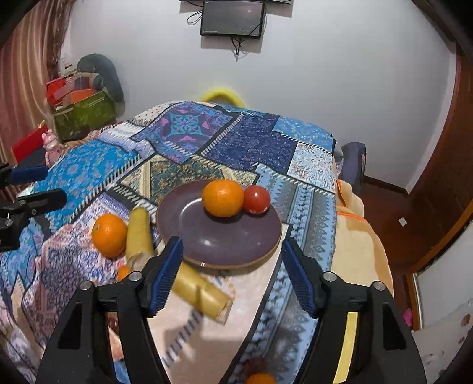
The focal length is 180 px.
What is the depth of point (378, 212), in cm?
118.0
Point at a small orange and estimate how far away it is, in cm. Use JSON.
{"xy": [222, 196], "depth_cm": 26.4}
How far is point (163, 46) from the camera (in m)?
0.926
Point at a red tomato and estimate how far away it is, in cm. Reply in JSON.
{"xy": [257, 203], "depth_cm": 28.7}
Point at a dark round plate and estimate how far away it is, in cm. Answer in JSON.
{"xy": [237, 242], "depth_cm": 25.8}
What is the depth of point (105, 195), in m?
0.291
